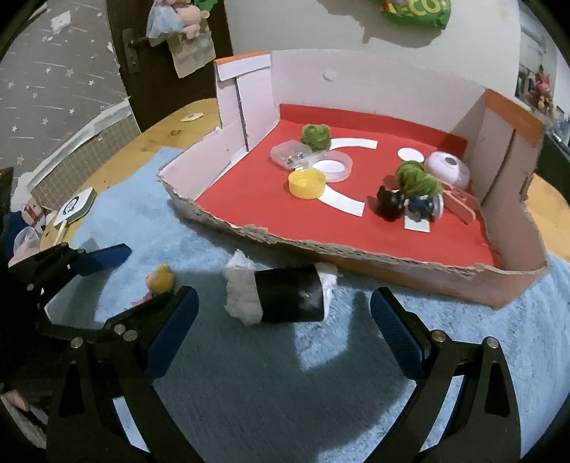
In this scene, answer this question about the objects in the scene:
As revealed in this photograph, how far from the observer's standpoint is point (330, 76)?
0.218 meters

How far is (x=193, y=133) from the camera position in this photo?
0.332 meters

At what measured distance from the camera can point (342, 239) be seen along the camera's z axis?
14.4 cm

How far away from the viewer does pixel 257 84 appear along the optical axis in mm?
221

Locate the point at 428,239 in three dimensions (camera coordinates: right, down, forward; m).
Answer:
(0.106, 0.009, 0.135)

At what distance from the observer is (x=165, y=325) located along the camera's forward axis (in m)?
0.072

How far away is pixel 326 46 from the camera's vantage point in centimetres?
89.1

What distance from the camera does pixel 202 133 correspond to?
32.5cm

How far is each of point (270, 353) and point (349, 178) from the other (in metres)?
0.157

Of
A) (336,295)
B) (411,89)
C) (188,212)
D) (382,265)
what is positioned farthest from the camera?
(411,89)

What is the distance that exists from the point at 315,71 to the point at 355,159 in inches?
4.99

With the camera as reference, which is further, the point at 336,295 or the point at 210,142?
the point at 210,142

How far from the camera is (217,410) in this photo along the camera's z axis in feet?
0.280

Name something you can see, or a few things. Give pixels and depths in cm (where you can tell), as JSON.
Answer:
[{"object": "pink-white round case", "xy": [447, 167], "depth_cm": 15.8}, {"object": "cardboard box", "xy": [392, 264]}, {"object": "yellow cap", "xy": [307, 183], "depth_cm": 17.2}]

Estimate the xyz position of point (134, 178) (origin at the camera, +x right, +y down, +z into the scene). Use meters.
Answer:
(-0.207, -0.068, 0.251)

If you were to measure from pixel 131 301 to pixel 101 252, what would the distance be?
4.8 cm

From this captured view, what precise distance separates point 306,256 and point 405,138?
213 millimetres

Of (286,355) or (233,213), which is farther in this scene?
(233,213)
